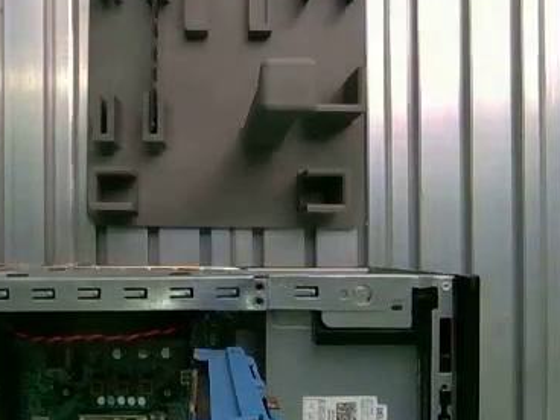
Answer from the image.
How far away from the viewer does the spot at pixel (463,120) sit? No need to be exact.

49 cm

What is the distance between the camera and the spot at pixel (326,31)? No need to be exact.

47 cm

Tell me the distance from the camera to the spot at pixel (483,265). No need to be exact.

48 cm

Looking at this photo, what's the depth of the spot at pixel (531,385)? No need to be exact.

48 cm

